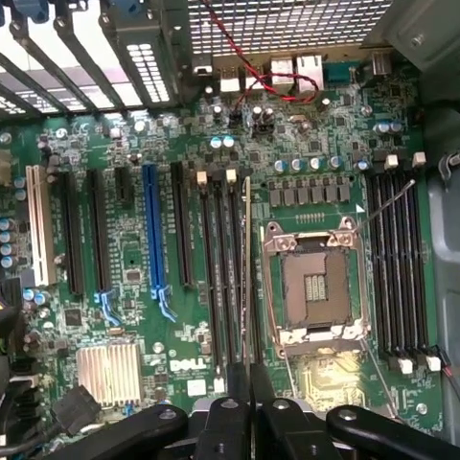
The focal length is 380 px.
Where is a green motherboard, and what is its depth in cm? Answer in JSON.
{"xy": [309, 160], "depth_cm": 28.4}
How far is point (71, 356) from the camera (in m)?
0.28
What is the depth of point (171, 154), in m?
0.28
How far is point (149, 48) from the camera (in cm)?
19.1
